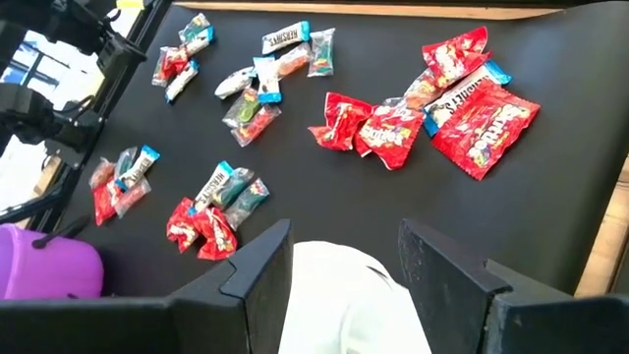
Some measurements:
**Along the tool's pointing axis, how far past the tip is the red candy at column 487, row 122 (cm)? Format: JSON**
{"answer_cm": 20.8}

**Is the gripper to the left of the red candy at column 487, row 122 in the image? Format: JSON**
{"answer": true}

